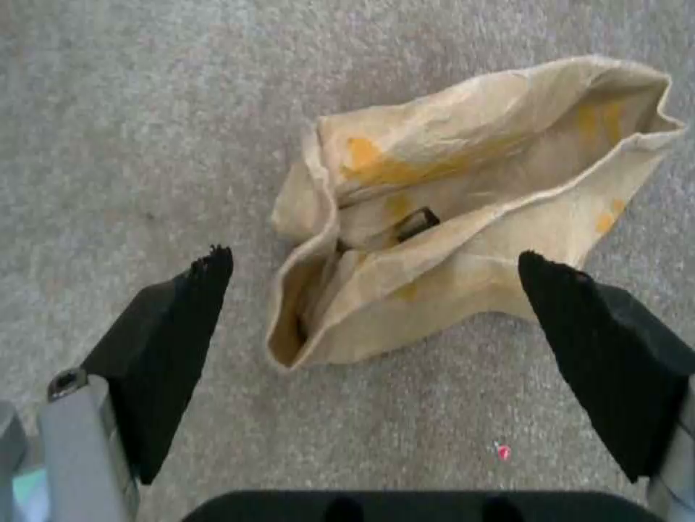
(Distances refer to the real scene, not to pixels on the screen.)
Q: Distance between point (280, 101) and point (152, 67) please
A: 7.9 centimetres
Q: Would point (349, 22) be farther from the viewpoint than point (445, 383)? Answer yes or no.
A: Yes
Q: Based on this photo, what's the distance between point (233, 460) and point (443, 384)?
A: 11.4 centimetres
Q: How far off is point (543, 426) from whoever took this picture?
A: 18.8 centimetres
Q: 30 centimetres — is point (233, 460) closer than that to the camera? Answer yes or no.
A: Yes
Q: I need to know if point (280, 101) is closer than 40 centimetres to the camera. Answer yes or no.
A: Yes
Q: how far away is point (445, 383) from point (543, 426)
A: 5.5 centimetres
